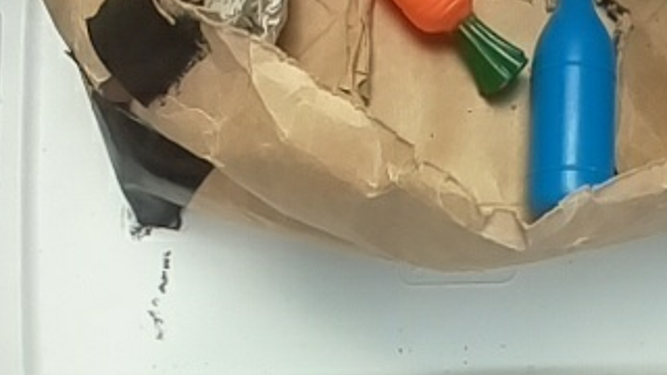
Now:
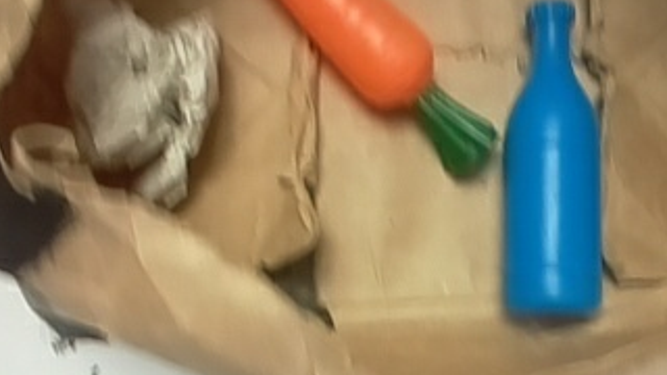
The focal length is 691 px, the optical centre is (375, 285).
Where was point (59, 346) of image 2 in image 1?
[137, 234]
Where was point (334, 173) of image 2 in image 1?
[383, 91]
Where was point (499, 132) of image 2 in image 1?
[528, 58]
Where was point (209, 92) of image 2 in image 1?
[283, 10]
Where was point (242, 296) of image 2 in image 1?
[332, 108]
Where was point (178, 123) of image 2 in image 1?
[253, 35]
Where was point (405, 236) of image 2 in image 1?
[443, 146]
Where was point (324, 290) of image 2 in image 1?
hidden
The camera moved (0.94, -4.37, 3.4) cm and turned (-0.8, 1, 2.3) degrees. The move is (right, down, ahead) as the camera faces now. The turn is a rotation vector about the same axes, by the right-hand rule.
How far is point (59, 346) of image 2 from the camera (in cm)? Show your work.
In image 1: (137, 234)
Lens distortion: small
With the camera's turn undone = (137, 234) rotated by (0.8, -1, -2.3) degrees = (121, 234)
Disparity in y = 234 - 346 = -112 px
Pixels from centre = 234 - 285 = -51 px
Depth = (focal length * move down - pixels from centre * move ahead) / disparity = (691 * (-4.37) - (-51) * 3.4) / (-112) = (-3019.67 - (-173.4)) / (-112) = -2846.27 / (-112) = 25.4 cm
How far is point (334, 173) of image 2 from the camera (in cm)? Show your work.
In image 1: (383, 91)
Lens distortion: small
With the camera's turn undone = (383, 91) rotated by (0.8, -1, -2.3) degrees = (363, 81)
Disparity in y = 81 - 173 = -92 px
Pixels from centre = 81 - 285 = -204 px
Depth = (focal length * move down - pixels from centre * move ahead) / disparity = (691 * (-4.37) - (-204) * 3.4) / (-92) = (-3019.67 - (-693.6)) / (-92) = -2326.07 / (-92) = 25.3 cm
